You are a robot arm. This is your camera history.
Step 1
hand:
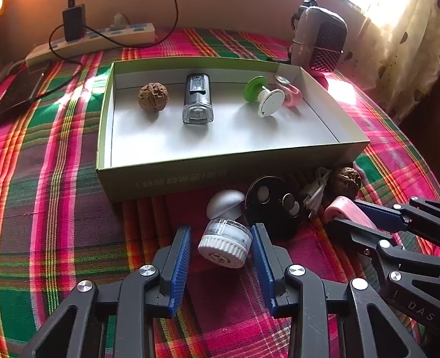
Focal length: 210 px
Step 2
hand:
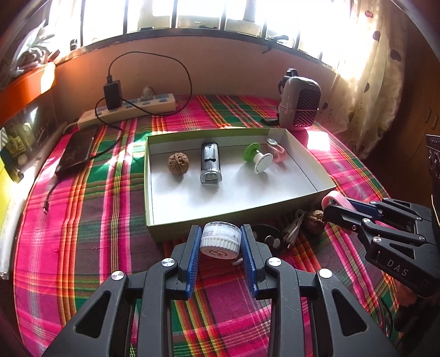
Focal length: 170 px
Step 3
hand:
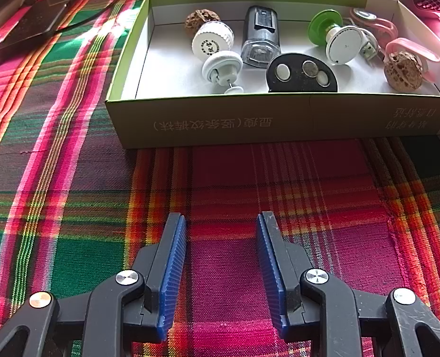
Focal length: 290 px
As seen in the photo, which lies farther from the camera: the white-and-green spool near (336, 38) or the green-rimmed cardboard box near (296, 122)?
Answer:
The white-and-green spool.
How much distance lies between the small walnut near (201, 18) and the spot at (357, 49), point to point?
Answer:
12.2cm.
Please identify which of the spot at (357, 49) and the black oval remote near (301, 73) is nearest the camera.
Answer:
The black oval remote near (301, 73).
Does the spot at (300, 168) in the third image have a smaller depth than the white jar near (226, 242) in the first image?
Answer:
No.
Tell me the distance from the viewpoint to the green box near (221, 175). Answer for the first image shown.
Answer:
14.1cm.
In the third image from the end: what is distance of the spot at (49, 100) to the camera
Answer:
18.3cm.
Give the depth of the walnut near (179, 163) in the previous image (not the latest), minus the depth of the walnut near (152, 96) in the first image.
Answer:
3.6cm.
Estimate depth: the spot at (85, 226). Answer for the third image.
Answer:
13.3cm.
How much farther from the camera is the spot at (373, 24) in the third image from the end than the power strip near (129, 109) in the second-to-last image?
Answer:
11.8cm.
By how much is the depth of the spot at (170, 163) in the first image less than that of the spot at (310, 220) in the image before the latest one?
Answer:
6.0cm.
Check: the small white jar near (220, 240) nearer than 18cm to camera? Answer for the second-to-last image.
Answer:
Yes.
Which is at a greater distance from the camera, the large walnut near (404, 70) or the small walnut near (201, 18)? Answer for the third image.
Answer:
The small walnut.
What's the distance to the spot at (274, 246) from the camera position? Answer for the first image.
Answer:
9.7cm.
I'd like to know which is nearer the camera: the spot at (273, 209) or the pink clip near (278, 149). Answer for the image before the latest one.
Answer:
The spot at (273, 209).
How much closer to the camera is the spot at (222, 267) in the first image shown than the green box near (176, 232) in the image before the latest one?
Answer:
2.9cm.
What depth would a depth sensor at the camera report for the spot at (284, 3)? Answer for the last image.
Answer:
22.0cm.
